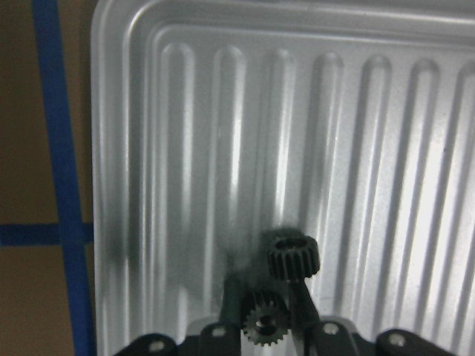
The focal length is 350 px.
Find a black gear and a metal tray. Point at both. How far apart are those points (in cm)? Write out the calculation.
Black gear: at (264, 309), depth: about 14.1 cm
Metal tray: at (248, 118), depth: about 14.7 cm
Offset in the image plane: about 8.0 cm
Depth offset = 14.7 - 14.1 = 0.6 cm
Total distance = sqrt(offset in the image plane^2 + depth offset^2) = sqrt(8.0^2 + 0.6^2) = 8.0 cm
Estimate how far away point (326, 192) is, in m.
0.155
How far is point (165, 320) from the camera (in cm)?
16.3
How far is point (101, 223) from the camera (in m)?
0.151
